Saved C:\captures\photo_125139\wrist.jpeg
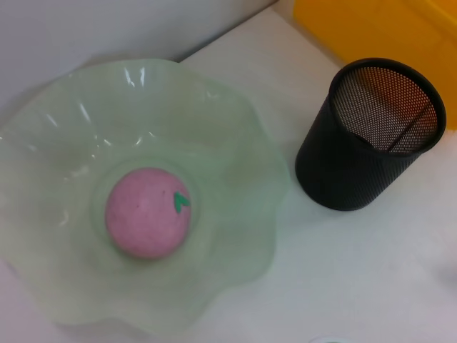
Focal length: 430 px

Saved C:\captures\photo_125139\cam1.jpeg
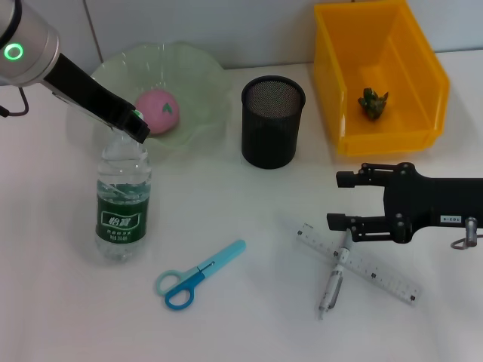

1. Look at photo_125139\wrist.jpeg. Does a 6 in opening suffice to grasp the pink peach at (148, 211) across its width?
yes
